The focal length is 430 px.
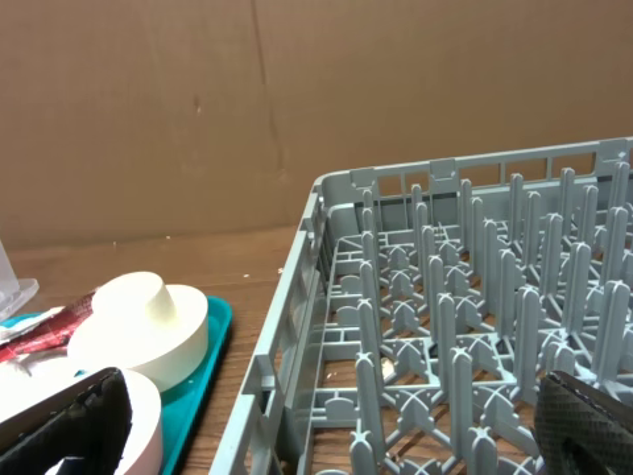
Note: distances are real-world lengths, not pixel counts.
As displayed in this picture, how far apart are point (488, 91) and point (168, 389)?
1.641ft

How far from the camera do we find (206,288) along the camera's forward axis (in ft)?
1.722

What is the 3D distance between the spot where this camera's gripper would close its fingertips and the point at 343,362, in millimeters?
286

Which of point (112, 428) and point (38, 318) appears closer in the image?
point (112, 428)

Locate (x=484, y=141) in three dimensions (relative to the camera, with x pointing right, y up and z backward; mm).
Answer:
(227, 129, -568)

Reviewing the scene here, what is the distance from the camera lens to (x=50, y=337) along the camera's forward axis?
1.337 ft

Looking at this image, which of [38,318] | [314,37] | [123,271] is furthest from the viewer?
[123,271]

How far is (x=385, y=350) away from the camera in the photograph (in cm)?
35.6

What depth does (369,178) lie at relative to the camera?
0.509 metres

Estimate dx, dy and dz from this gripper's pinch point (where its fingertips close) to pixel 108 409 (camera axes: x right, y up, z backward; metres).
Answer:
(-0.046, -0.001, 0.006)

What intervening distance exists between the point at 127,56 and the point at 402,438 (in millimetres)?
569

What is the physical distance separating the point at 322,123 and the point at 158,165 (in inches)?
10.02

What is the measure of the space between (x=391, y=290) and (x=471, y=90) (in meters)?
0.292

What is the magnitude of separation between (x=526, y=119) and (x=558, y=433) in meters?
0.551

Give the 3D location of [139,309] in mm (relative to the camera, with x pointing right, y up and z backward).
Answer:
(-144, -58, -352)

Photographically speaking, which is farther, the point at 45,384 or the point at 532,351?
the point at 45,384

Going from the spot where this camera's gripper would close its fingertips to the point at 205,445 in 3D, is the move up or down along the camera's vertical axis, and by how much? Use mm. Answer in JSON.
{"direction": "down", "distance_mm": 118}

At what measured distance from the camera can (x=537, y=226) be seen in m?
0.426

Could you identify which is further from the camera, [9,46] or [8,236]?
[8,236]

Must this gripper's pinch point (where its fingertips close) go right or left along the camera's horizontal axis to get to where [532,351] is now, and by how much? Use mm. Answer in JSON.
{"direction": "right", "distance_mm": 140}

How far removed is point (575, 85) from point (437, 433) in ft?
1.552

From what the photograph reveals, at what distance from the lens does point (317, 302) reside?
37.2cm

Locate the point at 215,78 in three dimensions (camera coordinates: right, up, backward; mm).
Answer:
(-134, 212, -574)

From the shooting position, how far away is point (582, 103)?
53.1 centimetres

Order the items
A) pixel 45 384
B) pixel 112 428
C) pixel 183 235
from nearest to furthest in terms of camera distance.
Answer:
pixel 112 428 < pixel 45 384 < pixel 183 235

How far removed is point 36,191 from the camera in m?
0.695

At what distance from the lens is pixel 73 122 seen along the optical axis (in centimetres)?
63.1
